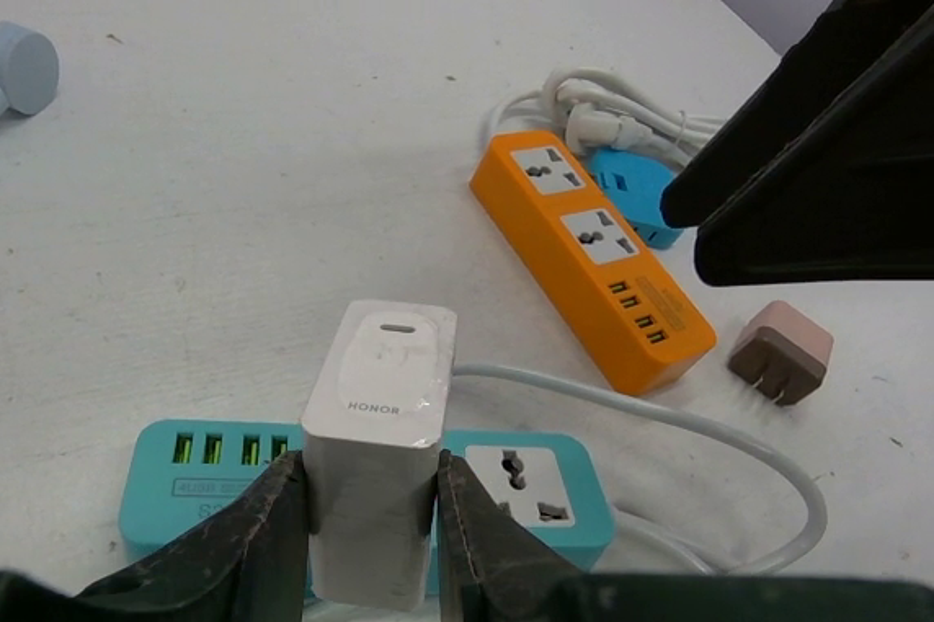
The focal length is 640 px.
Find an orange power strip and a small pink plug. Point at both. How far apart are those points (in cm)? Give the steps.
Orange power strip: at (591, 252), depth: about 32.2 cm
Small pink plug: at (779, 350), depth: about 32.9 cm
Offset in the image plane: about 11.1 cm
Depth offset = 32.9 - 32.2 = 0.7 cm
Straight-line distance = sqrt(offset in the image plane^2 + depth offset^2) = sqrt(11.1^2 + 0.7^2) = 11.1 cm
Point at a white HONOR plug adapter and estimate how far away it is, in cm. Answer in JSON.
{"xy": [376, 443], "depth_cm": 12.4}
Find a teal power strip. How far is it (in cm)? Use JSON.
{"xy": [542, 492], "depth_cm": 22.3}
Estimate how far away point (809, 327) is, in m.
0.346
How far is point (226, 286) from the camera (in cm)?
28.8
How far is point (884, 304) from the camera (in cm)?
42.5
